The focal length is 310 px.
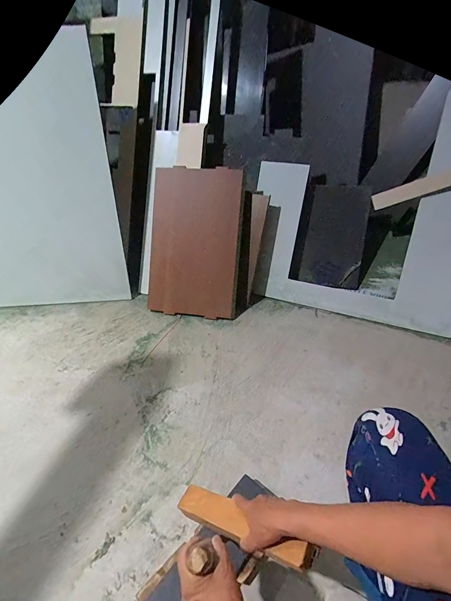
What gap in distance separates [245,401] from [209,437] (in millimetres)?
148

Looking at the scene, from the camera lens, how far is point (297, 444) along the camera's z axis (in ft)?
2.650

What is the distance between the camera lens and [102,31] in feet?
3.489

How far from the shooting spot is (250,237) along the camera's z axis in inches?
46.04

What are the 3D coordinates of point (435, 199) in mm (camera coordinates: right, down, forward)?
(720, -345, 1071)

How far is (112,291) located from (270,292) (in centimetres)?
64.2

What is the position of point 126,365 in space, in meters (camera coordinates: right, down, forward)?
(-0.325, 0.213, 1.022)

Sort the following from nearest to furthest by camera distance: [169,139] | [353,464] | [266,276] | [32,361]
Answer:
[353,464], [32,361], [169,139], [266,276]

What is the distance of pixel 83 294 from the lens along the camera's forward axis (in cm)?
128.1

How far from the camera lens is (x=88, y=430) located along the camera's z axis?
83.5 centimetres

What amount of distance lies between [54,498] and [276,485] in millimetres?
507

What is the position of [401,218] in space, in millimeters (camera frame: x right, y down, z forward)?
(652, -303, 1159)

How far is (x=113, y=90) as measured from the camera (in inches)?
43.86

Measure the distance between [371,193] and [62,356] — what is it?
1.217 meters

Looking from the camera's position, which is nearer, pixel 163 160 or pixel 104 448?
pixel 104 448

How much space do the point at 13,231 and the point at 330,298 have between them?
4.201 feet

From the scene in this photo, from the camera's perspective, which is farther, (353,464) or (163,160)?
(163,160)

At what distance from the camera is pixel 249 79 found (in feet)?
3.483

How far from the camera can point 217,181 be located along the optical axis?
1.093 meters

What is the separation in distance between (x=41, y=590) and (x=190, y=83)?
4.530 ft

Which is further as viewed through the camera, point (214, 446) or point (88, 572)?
point (214, 446)

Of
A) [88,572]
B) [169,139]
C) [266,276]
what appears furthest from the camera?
[266,276]

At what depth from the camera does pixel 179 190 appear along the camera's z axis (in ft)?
3.699
